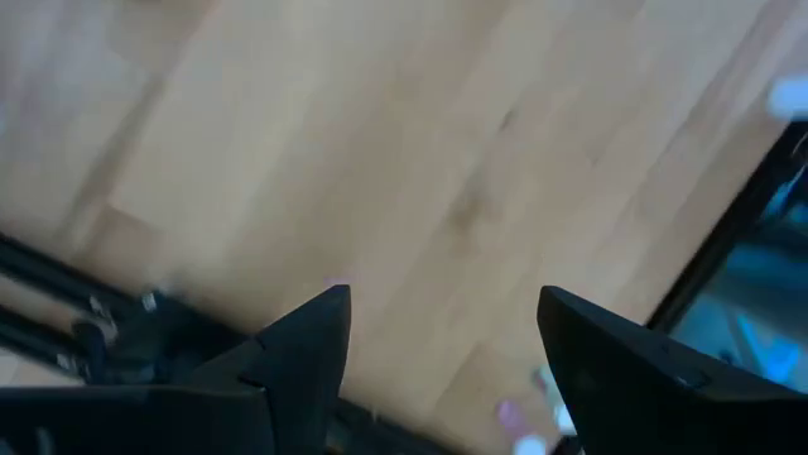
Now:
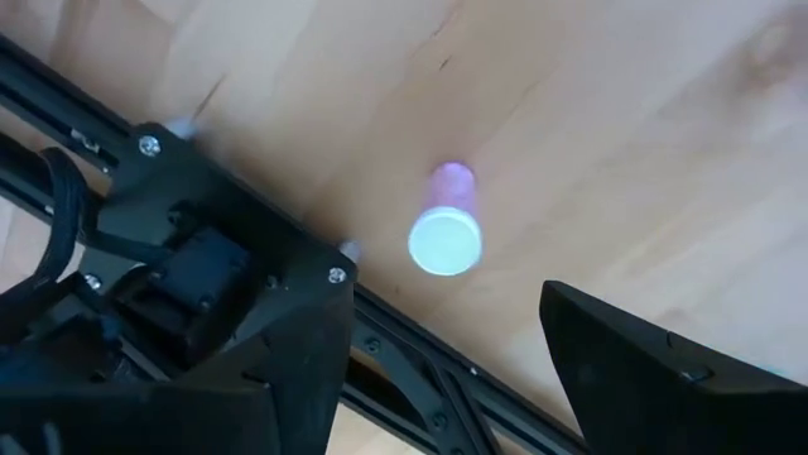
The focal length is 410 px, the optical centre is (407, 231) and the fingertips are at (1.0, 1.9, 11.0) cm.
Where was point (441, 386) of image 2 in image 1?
[351, 424]
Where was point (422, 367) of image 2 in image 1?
[336, 413]
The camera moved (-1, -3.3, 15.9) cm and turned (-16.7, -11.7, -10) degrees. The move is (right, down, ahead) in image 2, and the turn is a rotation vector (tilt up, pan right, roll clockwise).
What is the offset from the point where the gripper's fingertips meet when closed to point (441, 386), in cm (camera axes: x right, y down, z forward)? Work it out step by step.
In image 1: (351, 424)
Lens distortion: small
Without the rotation = (351, 424) rotated by (16.7, 11.7, 10) degrees = (417, 287)
Parallax in y = 287 − 386 = -99 px
Pixels from centre = 287 − 231 = 56 px
Depth = (focal length × move down − pixels from centre × move ahead) / parallax = (410 × (-3.3) − 56 × 15.9) / (-99) = (-1353 − 890.4) / (-99) = -2243.4 / (-99) = 22.7 cm
Right of the camera = (x − centre x) × depth / focal length = (441 − 407) × 22.7 / 410 = 1.9 cm
Down from the camera = (y − centre y) × depth / focal length = (386 − 231) × 22.7 / 410 = 8.6 cm
Offset = (right, down, depth) − fingertips = (1.9, 8.6, 22.7) − (1.0, 1.9, 11.0) = (0.9, 6.7, 11.7) cm
Between the fingers? no
